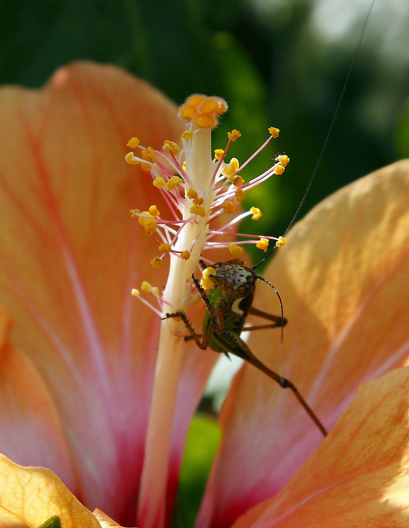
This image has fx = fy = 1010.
The katydid nymph at (234, 318) is how far from the camera in millimeters? Roughly is fine. Reply in plain English.
It's about 165 mm away.
The flower stamen cluster at (198, 188) is how far from the camera in millimeters? Roughly is fine. Reply in plain English.
It's about 154 mm away.
Point (79, 130) is how far from the camera in millimeters? Roughly is fine. Reply in plain English.
It's about 173 mm away.
Point (120, 102) is how far from the camera in millimeters? Roughly is fine. Reply in plain English.
It's about 173 mm away.
Point (352, 113) is how far from the camera in millimeters? Roughly is fine. Reply in plain English.
It's about 227 mm away.
Point (263, 296) is how far from the camera in millimeters? Roughly is fine. Reply in plain English.
It's about 175 mm away.
How far is point (120, 102) away from the katydid nymph at (234, 318) in millimeters? Roughly is fine. Reply in plain English.
Estimated: 42 mm.
Report the point-to-point distance between the flower stamen cluster at (198, 188) and point (352, 113). (in millimeters) Roughly is fine. Reply in plain English.
Approximately 84 mm.
